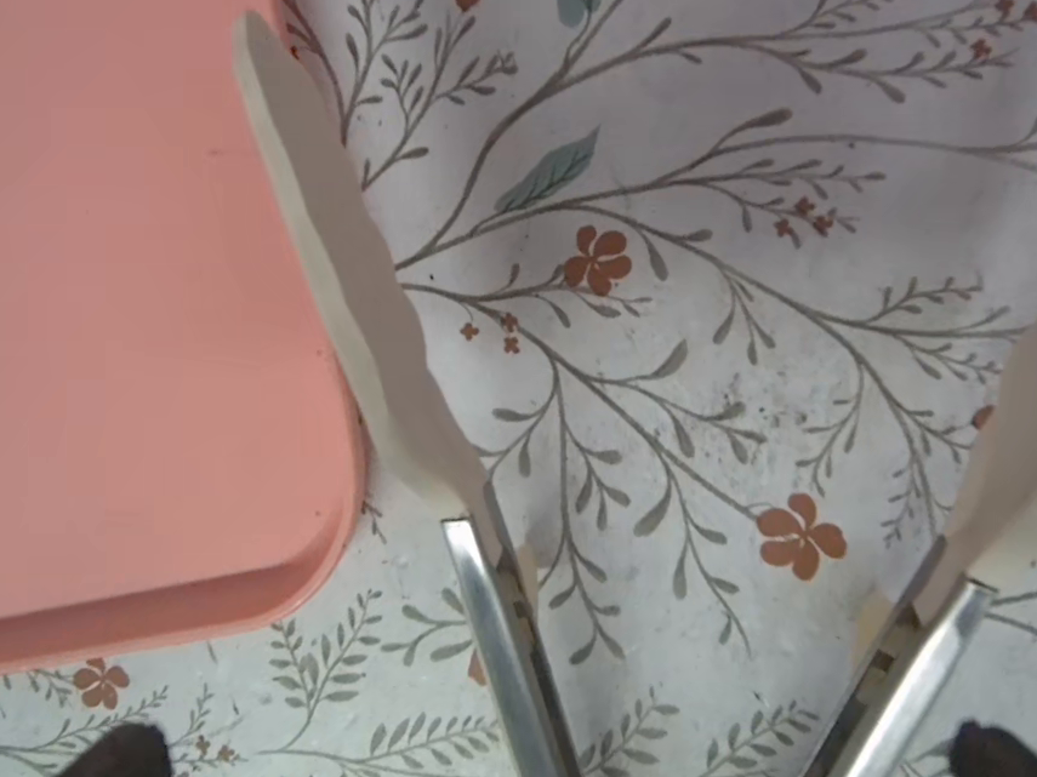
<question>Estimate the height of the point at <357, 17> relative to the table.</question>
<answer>0 millimeters</answer>
